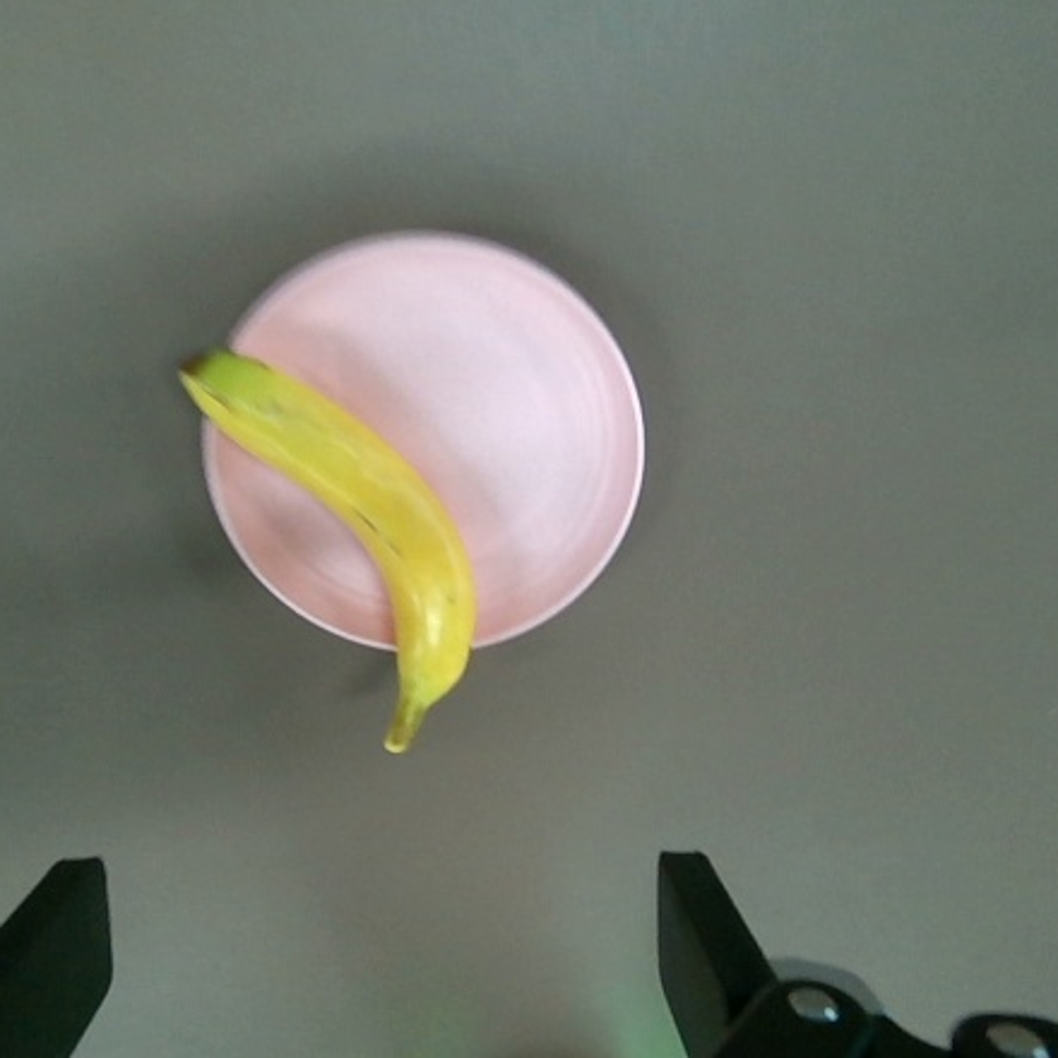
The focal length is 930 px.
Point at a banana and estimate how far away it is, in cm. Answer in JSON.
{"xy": [304, 434], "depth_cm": 38.8}
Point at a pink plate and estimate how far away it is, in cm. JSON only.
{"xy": [436, 335], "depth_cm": 41.4}
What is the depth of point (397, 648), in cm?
44.8
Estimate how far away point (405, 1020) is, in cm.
60.1
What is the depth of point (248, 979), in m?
0.586
